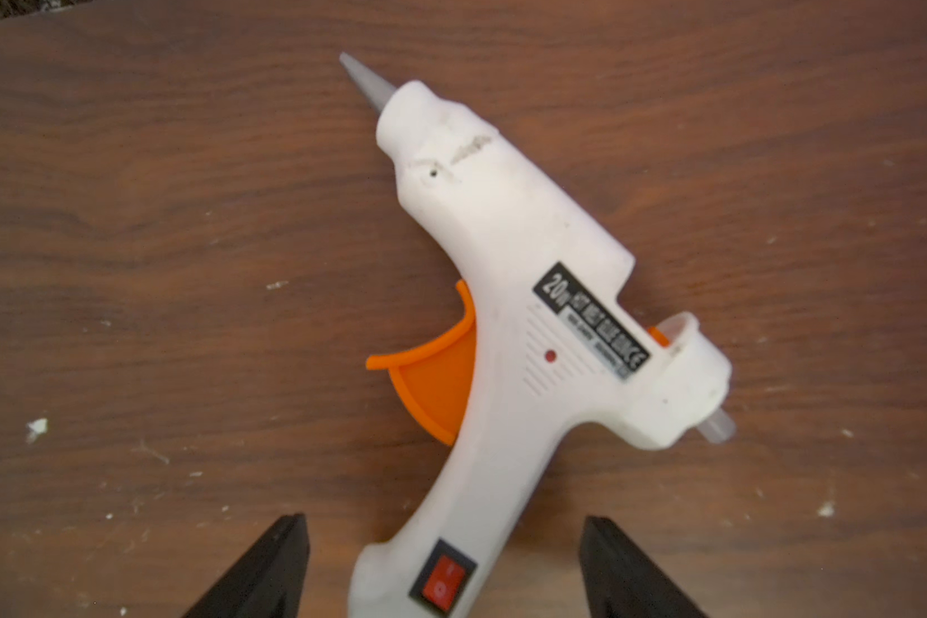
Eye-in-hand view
Q: What's the vertical misalignment between the gripper heading and the white hot melt glue gun at (509,273), seen in the wrist cam?
A: I'd say 5.5 centimeters up.
Q: How far forward, along the gripper's axis, is the white hot melt glue gun at (509,273) from the tips of the jaws?
A: 2.0 centimeters.
